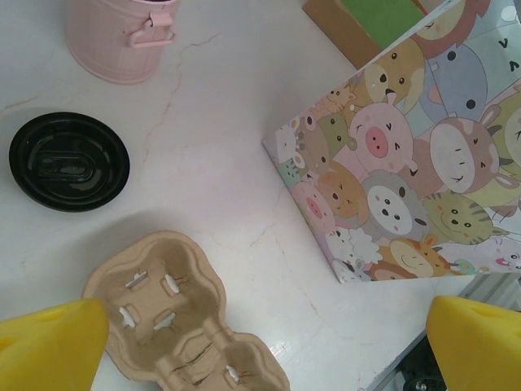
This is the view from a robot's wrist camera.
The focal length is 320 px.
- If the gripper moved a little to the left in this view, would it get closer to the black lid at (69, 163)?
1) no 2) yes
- 2
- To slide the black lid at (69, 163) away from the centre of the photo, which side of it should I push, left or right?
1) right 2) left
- 1
